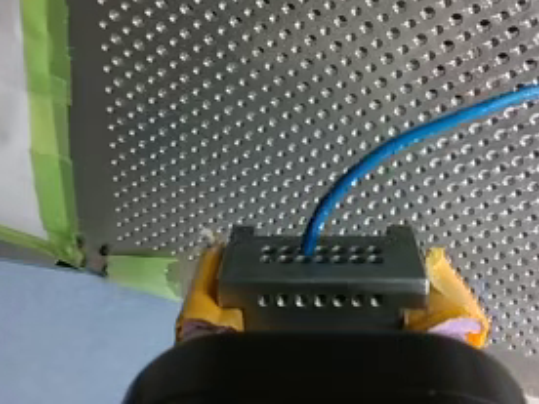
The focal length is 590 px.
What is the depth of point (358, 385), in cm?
8.0
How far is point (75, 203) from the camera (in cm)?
61.6
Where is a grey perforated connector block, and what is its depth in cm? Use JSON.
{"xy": [346, 287], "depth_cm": 11.4}
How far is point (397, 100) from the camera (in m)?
0.463
